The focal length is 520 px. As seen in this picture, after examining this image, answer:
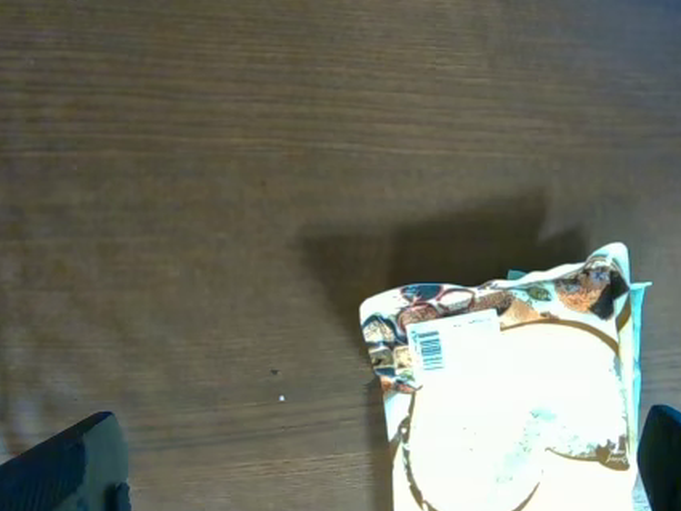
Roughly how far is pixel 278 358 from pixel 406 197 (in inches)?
4.70

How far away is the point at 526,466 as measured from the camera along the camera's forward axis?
0.293m

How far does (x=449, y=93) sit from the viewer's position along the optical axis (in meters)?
0.303

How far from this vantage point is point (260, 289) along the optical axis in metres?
0.301

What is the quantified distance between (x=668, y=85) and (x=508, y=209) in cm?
13.5

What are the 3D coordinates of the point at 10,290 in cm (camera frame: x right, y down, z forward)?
(-17.3, 1.9, 28.8)

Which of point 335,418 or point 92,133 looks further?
point 335,418

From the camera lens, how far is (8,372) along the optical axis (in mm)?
291

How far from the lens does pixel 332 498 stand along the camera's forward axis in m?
0.314

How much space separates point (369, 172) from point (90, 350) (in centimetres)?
18.2

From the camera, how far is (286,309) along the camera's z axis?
303mm

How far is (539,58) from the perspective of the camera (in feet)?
1.006

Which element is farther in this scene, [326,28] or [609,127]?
[609,127]

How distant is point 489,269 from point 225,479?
199mm

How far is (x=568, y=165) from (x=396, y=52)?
0.415ft

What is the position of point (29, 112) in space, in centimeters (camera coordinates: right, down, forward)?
(-16.1, -7.4, 28.3)

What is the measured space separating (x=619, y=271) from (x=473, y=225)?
8.6 centimetres

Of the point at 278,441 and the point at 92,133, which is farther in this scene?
the point at 278,441

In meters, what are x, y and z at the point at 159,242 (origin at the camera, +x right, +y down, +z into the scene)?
(-0.098, -0.007, 0.294)

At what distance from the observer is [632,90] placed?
1.030 ft

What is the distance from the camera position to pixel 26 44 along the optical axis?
280 mm
